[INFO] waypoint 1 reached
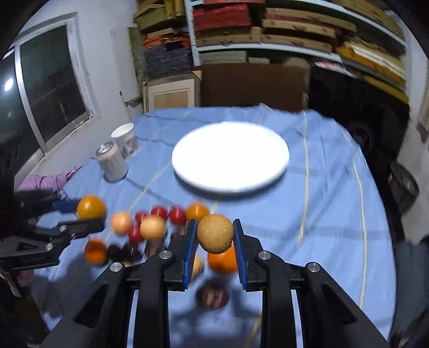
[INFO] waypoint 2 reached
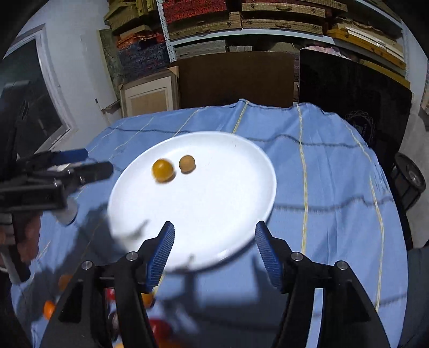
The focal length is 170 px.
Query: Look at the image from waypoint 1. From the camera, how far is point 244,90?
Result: 1.147 m
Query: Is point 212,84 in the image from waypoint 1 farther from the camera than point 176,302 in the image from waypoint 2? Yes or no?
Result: yes
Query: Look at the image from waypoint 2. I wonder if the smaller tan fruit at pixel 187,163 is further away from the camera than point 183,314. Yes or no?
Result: yes
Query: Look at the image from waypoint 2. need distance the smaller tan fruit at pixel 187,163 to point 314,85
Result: 0.991 m
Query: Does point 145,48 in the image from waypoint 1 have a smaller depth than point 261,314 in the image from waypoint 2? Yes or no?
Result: no
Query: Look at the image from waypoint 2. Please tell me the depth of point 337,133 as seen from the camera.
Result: 0.307 m
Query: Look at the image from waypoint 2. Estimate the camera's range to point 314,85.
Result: 0.753 m
